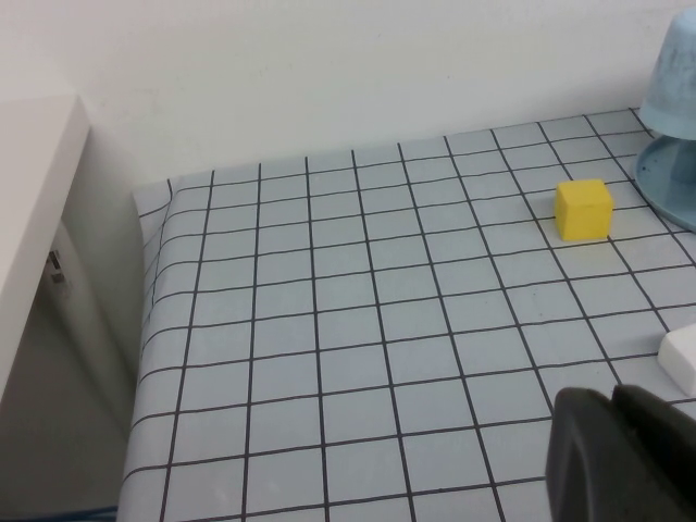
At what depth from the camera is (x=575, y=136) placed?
71.8 cm

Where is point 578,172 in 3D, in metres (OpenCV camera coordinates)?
(0.228, -0.096, 0.666)

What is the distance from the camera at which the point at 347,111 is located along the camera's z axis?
0.717m

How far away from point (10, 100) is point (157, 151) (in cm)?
14.8

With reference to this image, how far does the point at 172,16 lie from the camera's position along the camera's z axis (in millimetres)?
634

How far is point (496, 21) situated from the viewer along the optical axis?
67.0 centimetres

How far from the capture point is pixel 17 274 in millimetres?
469

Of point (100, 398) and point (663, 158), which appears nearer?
point (663, 158)

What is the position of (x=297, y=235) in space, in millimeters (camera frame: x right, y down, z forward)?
(-51, -31, 629)

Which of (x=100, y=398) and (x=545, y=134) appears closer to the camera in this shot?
(x=545, y=134)

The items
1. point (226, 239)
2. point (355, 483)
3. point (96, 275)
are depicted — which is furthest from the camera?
point (96, 275)

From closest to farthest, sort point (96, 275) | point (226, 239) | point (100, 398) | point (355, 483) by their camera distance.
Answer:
point (355, 483) < point (226, 239) < point (96, 275) < point (100, 398)

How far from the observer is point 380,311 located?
53.7 cm

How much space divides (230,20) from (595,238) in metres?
0.397

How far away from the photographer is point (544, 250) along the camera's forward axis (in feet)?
1.894

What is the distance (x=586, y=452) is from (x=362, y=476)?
13.74 inches

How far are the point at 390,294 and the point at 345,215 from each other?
0.126 m

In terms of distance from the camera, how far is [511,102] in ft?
2.403

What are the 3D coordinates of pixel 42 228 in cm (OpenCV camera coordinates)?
(-24.5, -3.1, 53.1)

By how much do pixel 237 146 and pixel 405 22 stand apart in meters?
0.221

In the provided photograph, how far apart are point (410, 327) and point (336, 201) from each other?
0.198 metres

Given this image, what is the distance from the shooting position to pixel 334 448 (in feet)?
1.442
